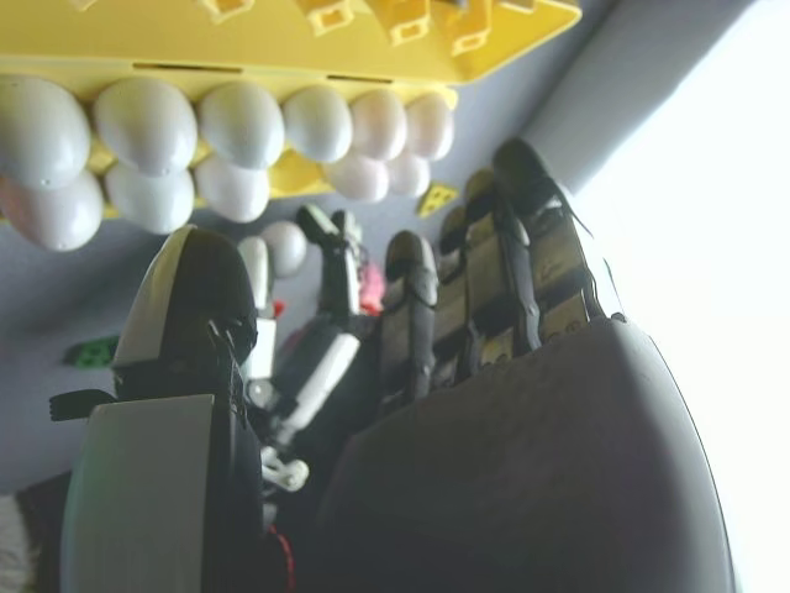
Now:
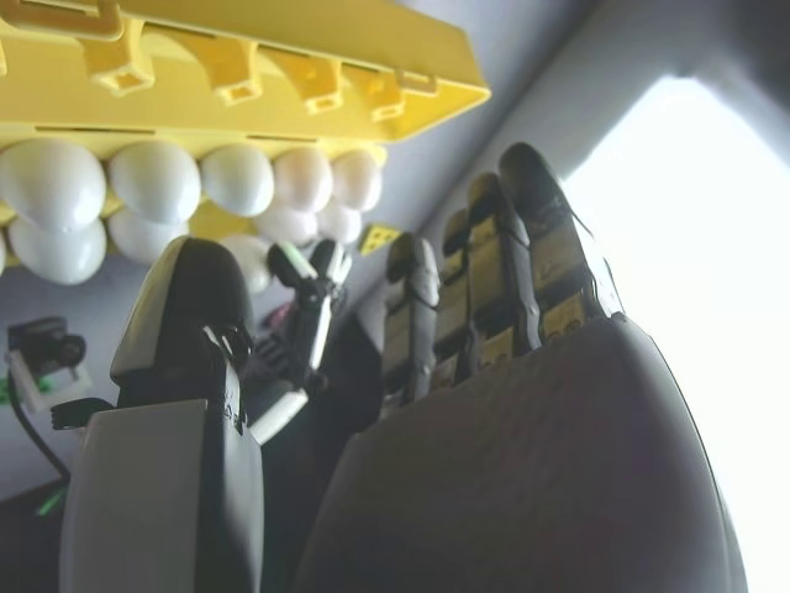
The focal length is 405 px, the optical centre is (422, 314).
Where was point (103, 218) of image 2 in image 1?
[191, 167]
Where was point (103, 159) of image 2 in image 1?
[193, 102]
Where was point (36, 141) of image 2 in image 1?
[133, 80]
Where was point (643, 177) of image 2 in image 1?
[738, 110]
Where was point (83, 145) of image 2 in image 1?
[175, 85]
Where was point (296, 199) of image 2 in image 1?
[372, 146]
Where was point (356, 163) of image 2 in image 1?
[429, 107]
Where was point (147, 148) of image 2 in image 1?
[235, 89]
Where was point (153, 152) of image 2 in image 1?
[241, 93]
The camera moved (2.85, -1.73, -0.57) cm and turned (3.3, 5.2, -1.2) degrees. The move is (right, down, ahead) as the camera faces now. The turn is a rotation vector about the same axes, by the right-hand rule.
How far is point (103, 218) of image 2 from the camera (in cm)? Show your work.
Same point in image 1: (191, 167)
Lens distortion: small
With the camera's turn undone = (191, 167) rotated by (-3.3, -5.2, 1.2) degrees = (148, 180)
Shift in x = 148 − 103 = 45 px
Pixels from centre = 148 − 422 = -274 px
Depth = (focal length × move right − pixels from centre × move ahead) ÷ shift = (405 × 2.85 − (-274) × (-0.57)) ÷ 45 = (1154.25 − 156.18) ÷ 45 = 998.07 ÷ 45 = 22.2 cm
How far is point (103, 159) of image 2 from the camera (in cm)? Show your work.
Same point in image 1: (193, 102)
Lens distortion: small
With the camera's turn undone = (193, 102) rotated by (-3.3, -5.2, 1.2) degrees = (154, 115)
Shift in x = 154 − 103 = 51 px
Pixels from centre = 154 − 422 = -268 px
Depth = (focal length × move right − pixels from centre × move ahead) ÷ shift = (405 × 2.85 − (-268) × (-0.57)) ÷ 51 = (1154.25 − 152.76) ÷ 51 = 1001.49 ÷ 51 = 19.6 cm
